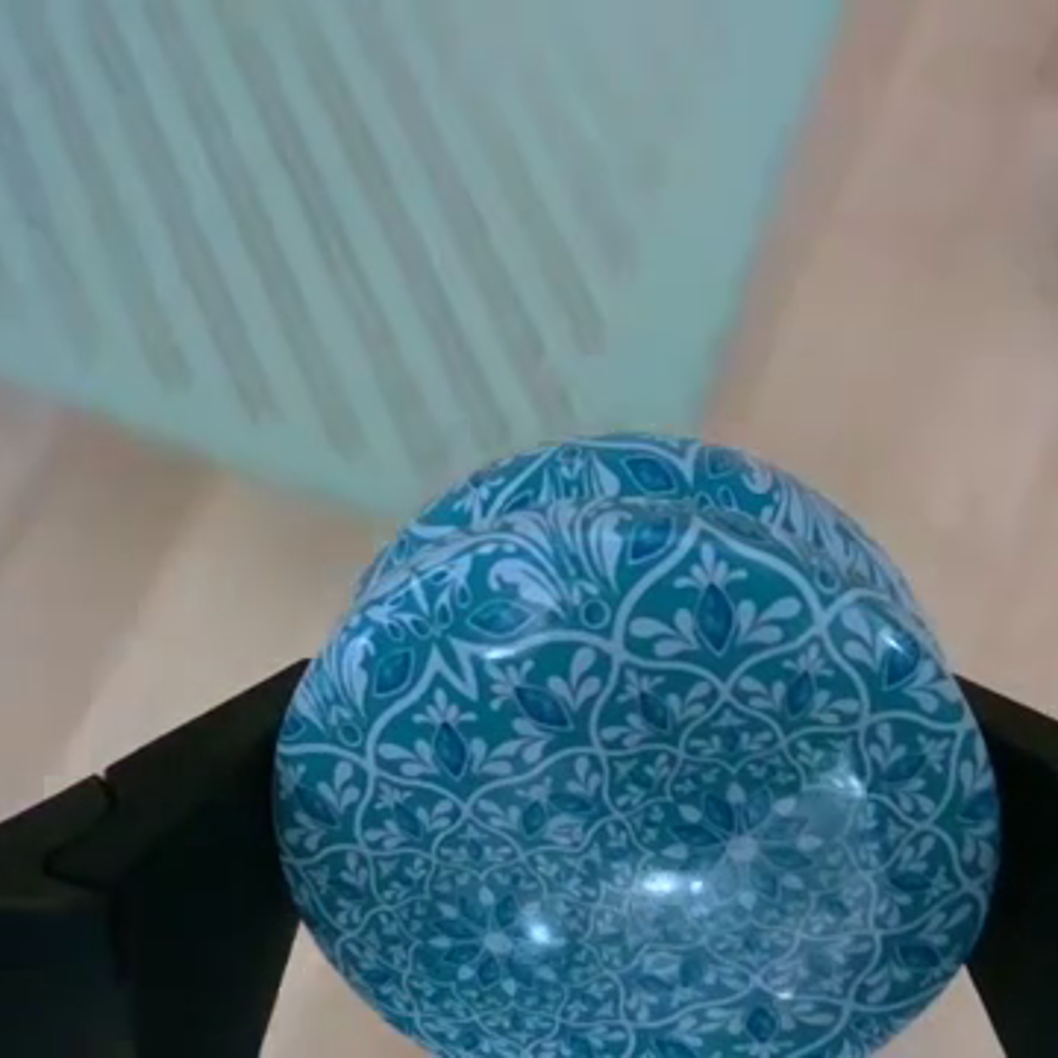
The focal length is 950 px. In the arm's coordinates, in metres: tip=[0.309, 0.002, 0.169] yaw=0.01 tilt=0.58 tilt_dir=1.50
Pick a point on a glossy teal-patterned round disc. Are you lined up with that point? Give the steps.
Glossy teal-patterned round disc: pixel (636, 747)
Where the gripper would land: (611, 703)
Offset right in the picture ≈ -0.003 m
Offset up in the picture ≈ -0.006 m
Picture right, in the arm's axes = (cos(yaw), sin(yaw)) = (cos(0.01), sin(0.01)) = (1.000, 0.010)
Picture up, in the arm's axes = (-sin(yaw), cos(yaw)) = (-0.010, 1.000)
Move = offset right × picture right + offset up × picture up = -0.003 × (1.000, 0.010) + (-0.006) × (-0.010, 1.000) = (-0.003, -0.006) m
New position = tip + move = (0.309, 0.002) + (-0.003, -0.006) = (0.306, -0.004) m
Length of the move = √((-0.003)² + (-0.006)²) = 0.007 m
Lined up (within 0.02 m)? 0.007 < 0.02, so yes
